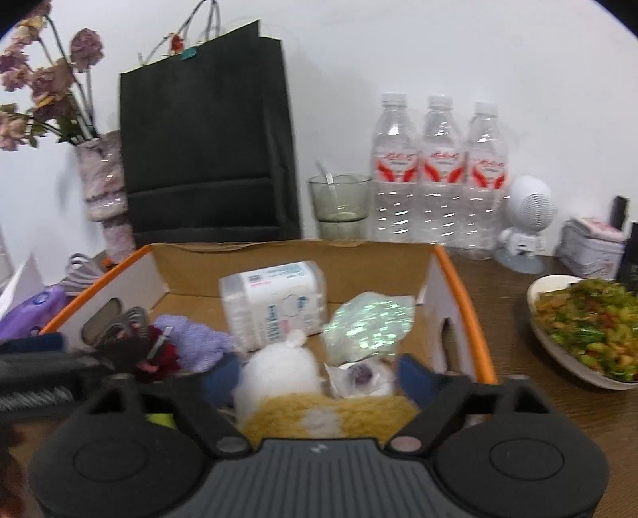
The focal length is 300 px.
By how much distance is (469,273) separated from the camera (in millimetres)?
361

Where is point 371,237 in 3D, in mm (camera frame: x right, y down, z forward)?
(72, -69, 407)

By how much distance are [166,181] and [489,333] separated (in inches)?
17.38

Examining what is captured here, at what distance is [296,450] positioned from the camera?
54 mm

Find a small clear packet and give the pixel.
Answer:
(359,374)

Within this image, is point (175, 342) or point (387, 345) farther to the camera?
point (175, 342)

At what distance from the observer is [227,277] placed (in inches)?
9.56

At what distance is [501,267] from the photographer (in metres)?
0.37

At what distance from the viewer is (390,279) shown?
290 millimetres

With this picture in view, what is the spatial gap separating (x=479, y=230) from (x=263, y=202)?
0.30 metres

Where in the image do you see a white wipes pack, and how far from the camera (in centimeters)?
(275, 307), 23.5 centimeters

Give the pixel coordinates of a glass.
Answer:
(339, 203)

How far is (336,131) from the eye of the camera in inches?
15.45

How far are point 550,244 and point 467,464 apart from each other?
0.52m

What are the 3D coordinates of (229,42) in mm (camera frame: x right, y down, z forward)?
(-109, -294, 252)

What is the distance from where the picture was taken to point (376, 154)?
1.166 ft

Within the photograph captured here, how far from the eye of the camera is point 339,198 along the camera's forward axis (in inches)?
15.62

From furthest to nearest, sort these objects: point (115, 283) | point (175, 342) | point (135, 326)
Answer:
point (115, 283), point (175, 342), point (135, 326)

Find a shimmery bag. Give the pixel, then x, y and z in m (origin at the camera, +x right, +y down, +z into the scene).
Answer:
(367, 323), at (0.033, 0.026, 0.206)

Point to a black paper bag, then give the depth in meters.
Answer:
(207, 151), 0.329 meters

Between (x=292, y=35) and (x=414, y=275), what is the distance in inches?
15.19

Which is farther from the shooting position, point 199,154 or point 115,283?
point 199,154
